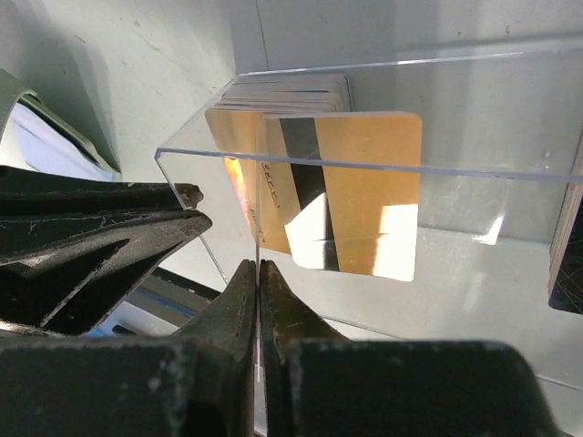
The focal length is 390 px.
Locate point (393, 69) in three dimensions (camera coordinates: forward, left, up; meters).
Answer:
(0.152, -0.038, 0.057)

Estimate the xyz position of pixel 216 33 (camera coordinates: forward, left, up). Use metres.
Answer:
(0.172, 0.034, 0.083)

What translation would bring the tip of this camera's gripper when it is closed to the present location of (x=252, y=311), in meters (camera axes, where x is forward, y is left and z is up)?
(-0.055, -0.003, -0.005)

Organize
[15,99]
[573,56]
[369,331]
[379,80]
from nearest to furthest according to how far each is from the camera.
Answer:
[573,56], [379,80], [15,99], [369,331]

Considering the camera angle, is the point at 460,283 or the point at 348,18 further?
the point at 460,283

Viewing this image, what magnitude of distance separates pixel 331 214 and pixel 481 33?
0.258 ft

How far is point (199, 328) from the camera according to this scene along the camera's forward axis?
0.263ft

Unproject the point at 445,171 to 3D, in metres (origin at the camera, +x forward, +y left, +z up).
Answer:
(0.130, -0.049, 0.015)

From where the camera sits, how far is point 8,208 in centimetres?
13.4

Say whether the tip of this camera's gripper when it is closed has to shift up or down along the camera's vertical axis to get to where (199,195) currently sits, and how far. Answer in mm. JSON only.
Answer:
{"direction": "up", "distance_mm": 28}

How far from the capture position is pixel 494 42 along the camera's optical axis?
0.133 m

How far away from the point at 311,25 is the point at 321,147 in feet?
0.175

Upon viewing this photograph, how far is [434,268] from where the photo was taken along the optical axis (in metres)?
0.224

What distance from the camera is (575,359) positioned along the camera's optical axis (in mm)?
228

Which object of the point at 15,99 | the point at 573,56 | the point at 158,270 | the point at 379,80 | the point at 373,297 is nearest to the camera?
the point at 573,56

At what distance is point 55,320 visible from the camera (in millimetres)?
155

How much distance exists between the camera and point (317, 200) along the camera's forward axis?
153 mm

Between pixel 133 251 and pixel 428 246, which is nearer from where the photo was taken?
pixel 133 251

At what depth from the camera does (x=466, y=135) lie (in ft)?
0.523

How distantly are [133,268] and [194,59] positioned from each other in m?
0.104

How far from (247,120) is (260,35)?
0.051 m

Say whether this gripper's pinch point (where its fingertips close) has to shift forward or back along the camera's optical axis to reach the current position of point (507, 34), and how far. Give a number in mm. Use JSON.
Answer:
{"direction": "back", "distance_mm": 19}

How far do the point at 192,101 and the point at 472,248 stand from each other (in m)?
0.163

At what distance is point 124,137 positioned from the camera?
261 millimetres

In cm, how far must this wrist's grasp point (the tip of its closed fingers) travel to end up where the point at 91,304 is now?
8.1

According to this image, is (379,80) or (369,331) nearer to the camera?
(379,80)

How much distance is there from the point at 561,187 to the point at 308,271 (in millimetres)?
162
